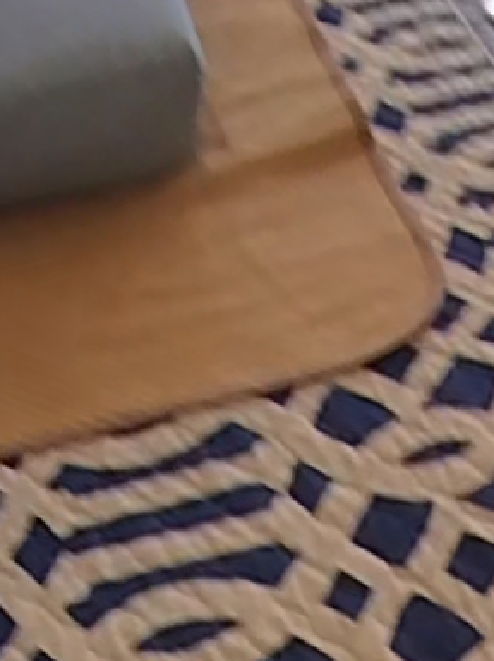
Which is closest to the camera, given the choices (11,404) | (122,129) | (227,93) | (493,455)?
(493,455)

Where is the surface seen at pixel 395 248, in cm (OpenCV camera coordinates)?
(13.1, -7.2, 103.2)

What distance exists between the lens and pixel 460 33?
1.232m

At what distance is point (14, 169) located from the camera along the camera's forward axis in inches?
43.38

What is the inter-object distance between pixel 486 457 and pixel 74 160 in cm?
48.1

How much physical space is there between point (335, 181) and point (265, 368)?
0.719ft

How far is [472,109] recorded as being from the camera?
1.153m

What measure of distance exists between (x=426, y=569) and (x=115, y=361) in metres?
0.321

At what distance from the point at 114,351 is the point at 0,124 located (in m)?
0.244

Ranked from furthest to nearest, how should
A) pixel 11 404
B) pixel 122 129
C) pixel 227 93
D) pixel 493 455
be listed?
1. pixel 227 93
2. pixel 122 129
3. pixel 11 404
4. pixel 493 455

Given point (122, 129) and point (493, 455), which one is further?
point (122, 129)

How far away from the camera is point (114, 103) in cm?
106.3

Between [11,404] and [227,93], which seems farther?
[227,93]

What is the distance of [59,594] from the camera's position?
32.41 inches

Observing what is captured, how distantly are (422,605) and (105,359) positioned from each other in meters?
0.344

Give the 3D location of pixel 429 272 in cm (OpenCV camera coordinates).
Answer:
(15.8, -5.0, 101.0)

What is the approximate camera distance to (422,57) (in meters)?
1.212

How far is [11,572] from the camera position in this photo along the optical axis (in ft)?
2.745

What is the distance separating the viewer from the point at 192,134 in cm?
109.3

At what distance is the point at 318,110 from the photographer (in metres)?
1.149

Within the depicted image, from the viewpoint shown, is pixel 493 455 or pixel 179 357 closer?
pixel 493 455

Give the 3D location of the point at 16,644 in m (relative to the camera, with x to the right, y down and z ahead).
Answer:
(-0.159, 0.216, 0.797)

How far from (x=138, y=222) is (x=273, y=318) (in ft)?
0.596
